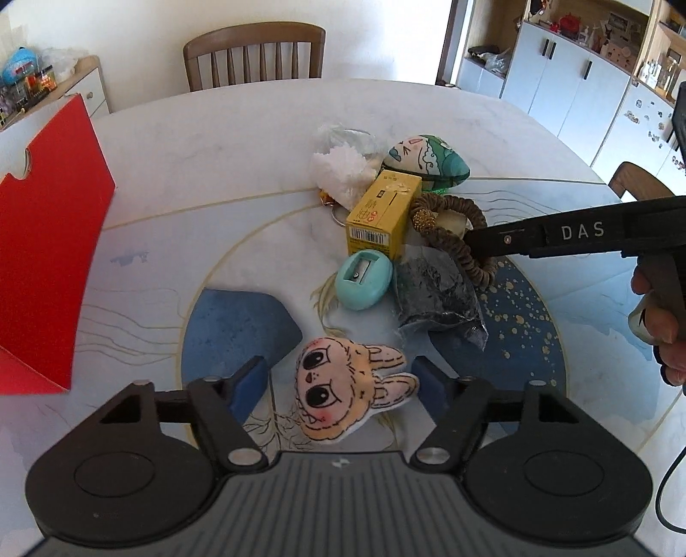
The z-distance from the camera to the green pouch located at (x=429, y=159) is 23 cm.
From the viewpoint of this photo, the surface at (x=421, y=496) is 5 cm away.
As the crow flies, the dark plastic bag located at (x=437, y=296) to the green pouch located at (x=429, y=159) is 12 cm.
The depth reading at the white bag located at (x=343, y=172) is 22 cm.
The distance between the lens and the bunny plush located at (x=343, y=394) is 12 cm.
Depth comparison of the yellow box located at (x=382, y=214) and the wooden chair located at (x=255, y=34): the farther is the wooden chair.
